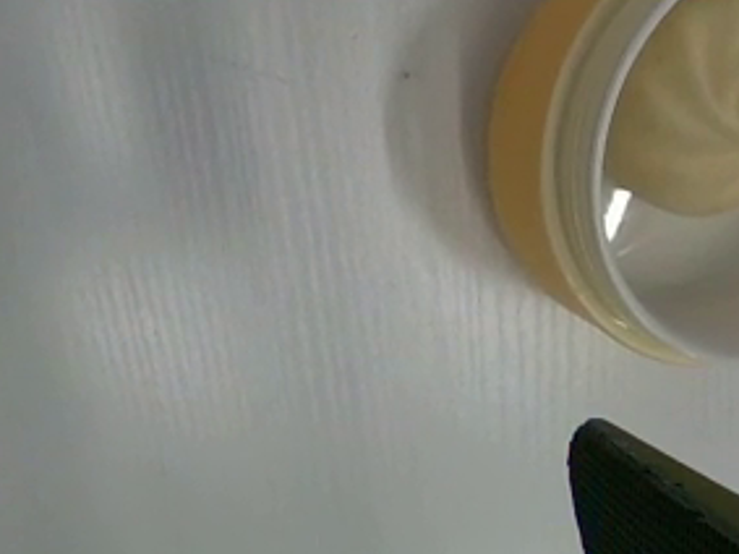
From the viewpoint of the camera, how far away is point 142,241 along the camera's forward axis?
0.867ft

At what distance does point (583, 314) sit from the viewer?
0.905 ft

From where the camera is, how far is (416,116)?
282 millimetres

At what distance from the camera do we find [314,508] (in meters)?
0.300

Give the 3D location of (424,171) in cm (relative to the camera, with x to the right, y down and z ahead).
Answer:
(1.4, -2.9, 28.7)

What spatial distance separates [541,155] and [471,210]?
0.043m

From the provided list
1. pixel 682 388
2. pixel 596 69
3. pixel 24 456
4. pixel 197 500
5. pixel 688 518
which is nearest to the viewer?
pixel 688 518

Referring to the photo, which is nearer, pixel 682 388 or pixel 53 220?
pixel 53 220

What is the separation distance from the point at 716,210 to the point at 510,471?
10.2 centimetres

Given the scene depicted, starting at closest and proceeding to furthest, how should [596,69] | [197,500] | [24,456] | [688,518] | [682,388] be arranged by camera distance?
[688,518] < [596,69] < [24,456] < [197,500] < [682,388]

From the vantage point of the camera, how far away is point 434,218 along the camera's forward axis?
291 mm

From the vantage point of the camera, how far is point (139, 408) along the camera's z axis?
275mm

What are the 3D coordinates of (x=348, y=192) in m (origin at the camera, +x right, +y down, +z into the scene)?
(-0.006, -0.023, 0.281)

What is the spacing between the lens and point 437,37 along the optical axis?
0.279m

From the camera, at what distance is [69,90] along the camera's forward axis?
249mm

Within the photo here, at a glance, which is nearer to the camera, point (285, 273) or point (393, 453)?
point (285, 273)

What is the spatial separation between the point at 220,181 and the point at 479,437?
0.113m

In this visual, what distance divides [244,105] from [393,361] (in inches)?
3.38

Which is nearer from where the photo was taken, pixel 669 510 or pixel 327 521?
pixel 669 510

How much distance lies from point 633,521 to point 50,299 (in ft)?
0.579

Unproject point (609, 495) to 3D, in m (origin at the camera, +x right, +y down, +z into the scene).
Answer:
(0.031, 0.029, 0.137)

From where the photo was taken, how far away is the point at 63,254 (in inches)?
10.15
